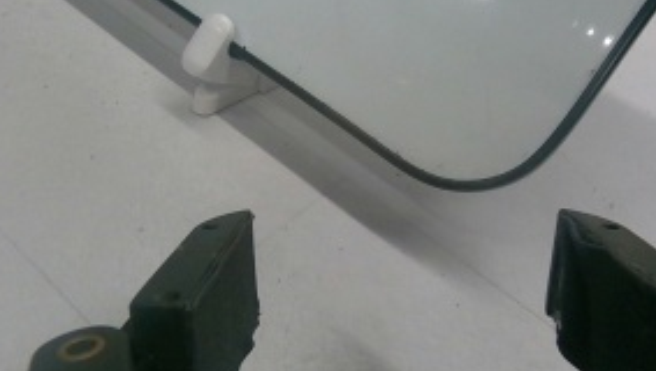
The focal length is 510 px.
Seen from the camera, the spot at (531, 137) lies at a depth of 14.0 cm.
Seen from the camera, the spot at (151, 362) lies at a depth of 6.7 cm.
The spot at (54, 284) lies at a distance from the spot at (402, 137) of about 10.7 cm.
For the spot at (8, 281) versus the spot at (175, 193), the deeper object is the spot at (175, 193).
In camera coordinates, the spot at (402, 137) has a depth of 15.4 cm.
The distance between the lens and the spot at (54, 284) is 14.0 cm.
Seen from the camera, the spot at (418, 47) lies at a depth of 15.3 cm.
